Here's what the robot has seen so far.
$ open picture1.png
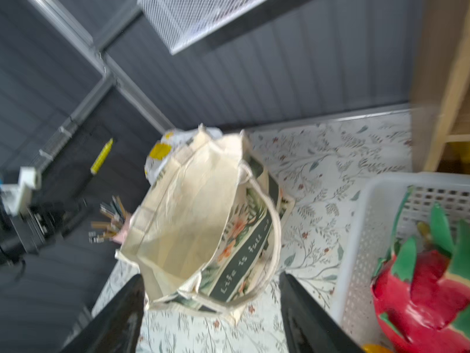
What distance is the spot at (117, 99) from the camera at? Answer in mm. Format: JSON {"answer_mm": 740}
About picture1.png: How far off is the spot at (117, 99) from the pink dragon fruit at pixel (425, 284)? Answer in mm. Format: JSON {"answer_mm": 932}
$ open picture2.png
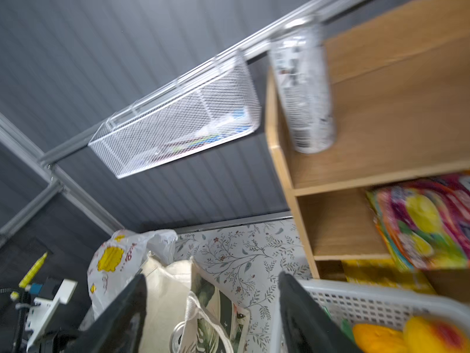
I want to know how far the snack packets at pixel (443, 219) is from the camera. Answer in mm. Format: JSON {"answer_mm": 295}
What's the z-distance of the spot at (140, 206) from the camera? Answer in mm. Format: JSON {"answer_mm": 784}
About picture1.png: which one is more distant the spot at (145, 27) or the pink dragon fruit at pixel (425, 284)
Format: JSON {"answer": "spot at (145, 27)"}
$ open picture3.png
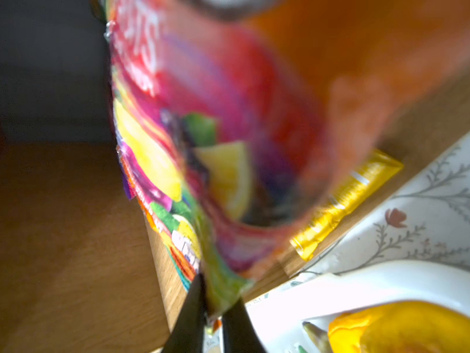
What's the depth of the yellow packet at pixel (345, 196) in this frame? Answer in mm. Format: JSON {"answer_mm": 169}
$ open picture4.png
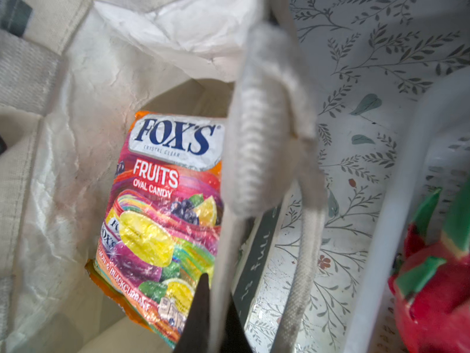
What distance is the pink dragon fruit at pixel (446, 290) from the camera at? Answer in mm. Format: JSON {"answer_mm": 150}
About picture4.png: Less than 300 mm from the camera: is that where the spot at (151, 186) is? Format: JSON {"answer": true}
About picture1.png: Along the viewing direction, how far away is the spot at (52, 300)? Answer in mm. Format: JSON {"answer_mm": 595}
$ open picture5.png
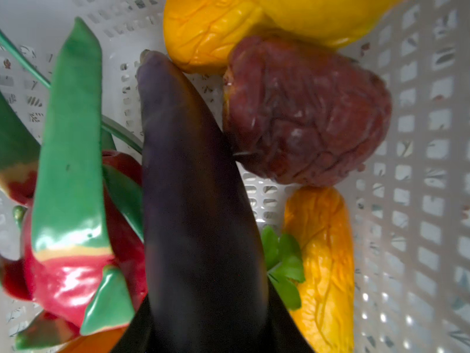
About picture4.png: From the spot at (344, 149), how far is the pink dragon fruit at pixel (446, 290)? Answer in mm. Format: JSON {"answer_mm": 148}
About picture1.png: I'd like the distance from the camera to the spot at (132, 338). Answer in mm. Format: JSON {"answer_mm": 71}
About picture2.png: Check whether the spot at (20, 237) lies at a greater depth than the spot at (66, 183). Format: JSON {"answer": false}
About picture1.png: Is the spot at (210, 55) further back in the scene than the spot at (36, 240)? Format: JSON {"answer": true}
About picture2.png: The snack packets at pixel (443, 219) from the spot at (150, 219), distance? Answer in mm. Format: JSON {"answer_mm": 846}
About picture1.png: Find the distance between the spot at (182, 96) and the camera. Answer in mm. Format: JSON {"answer_mm": 726}
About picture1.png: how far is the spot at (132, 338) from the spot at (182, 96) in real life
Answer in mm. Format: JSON {"answer_mm": 758}
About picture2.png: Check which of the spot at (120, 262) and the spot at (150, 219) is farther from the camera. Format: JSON {"answer": "spot at (150, 219)"}
